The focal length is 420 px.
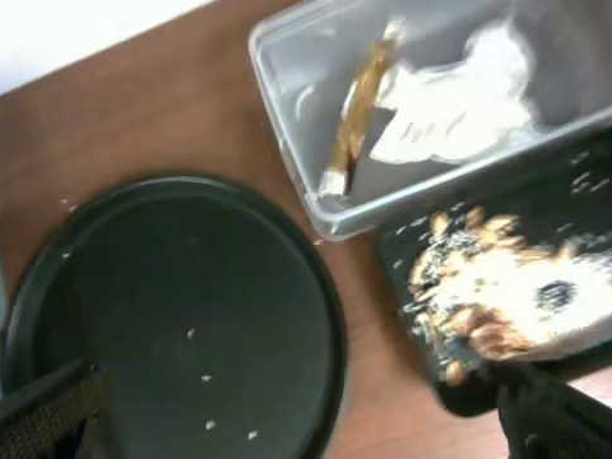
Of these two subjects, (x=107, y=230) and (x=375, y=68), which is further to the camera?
(x=107, y=230)

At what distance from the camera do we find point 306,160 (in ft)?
1.43

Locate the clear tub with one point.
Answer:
[316,77]

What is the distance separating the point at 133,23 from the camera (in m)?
0.48

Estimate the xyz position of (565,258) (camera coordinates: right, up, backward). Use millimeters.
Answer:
(247, -27, -394)

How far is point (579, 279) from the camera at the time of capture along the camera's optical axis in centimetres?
38.9

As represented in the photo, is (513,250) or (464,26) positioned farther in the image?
(464,26)

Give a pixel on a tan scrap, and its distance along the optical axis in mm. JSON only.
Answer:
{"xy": [361, 103], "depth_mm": 411}

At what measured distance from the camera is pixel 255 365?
409mm

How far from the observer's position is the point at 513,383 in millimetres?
90

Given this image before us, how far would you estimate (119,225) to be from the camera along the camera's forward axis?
17.80 inches

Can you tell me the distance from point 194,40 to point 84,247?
0.891 feet

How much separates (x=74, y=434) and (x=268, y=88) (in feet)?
1.02

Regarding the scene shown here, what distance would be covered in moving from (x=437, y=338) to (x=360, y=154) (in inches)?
7.75

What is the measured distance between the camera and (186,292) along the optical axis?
1.413ft

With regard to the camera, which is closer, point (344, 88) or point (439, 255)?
point (439, 255)

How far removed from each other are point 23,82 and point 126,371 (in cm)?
37.5

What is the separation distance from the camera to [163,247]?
17.39 inches

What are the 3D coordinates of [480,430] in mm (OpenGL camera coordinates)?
(160, -185, -381)
